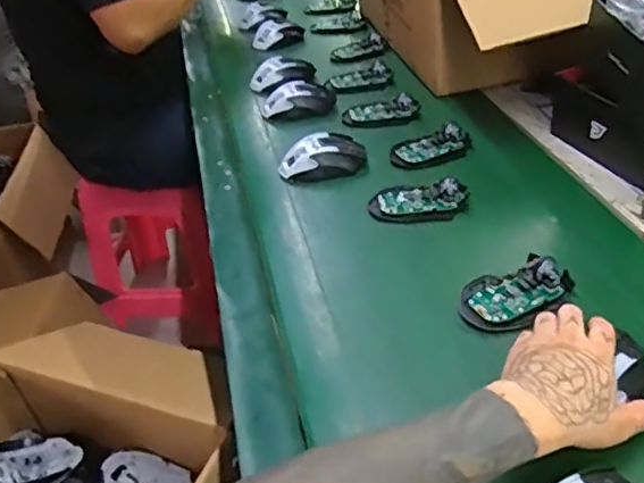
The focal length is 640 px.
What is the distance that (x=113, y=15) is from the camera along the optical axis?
107.2cm

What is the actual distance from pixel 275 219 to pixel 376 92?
1.177 ft

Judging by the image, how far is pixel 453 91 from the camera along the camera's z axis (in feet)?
3.23

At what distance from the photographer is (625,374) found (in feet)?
1.61

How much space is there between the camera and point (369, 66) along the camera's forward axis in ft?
3.65

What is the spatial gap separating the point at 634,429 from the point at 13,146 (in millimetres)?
1862

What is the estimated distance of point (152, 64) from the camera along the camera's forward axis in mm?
1275

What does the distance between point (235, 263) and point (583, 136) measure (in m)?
0.47

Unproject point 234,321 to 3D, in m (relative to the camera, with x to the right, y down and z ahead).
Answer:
(-0.082, 0.074, 0.603)

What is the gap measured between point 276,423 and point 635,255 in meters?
0.48

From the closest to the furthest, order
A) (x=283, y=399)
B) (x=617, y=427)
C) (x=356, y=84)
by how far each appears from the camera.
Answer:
1. (x=617, y=427)
2. (x=283, y=399)
3. (x=356, y=84)

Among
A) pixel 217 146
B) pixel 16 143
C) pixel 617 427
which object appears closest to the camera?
pixel 617 427

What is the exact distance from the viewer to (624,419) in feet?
1.49

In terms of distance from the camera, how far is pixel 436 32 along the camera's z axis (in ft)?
3.13

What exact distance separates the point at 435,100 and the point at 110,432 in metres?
0.65

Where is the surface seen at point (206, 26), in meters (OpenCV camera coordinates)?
(-0.252, -0.467, 1.389)

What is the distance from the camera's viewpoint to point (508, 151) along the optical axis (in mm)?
854

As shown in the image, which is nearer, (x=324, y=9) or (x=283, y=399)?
(x=283, y=399)

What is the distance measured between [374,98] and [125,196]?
68.4 centimetres

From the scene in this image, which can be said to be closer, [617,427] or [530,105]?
[617,427]

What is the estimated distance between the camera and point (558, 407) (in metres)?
0.43

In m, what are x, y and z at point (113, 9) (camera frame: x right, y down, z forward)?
(-0.351, -0.390, 1.079)

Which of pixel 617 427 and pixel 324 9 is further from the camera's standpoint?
pixel 324 9
